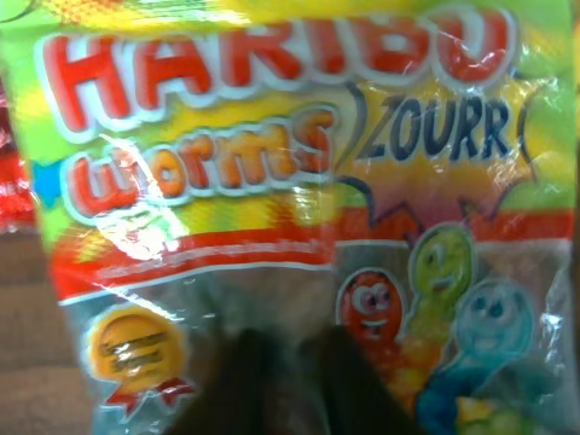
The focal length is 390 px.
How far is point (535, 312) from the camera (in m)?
0.10
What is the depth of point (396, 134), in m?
0.09
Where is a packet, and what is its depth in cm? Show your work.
Pixel: (224, 120)
Opposite edges: (39, 217), (570, 217)
Size in the image = 570 - 39 = 531 px
Actual size: about 12.8 cm
Depth = focal length * actual size / size in the image = 390 * 12.8 / 531 = 9.4 cm
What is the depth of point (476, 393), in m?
0.10
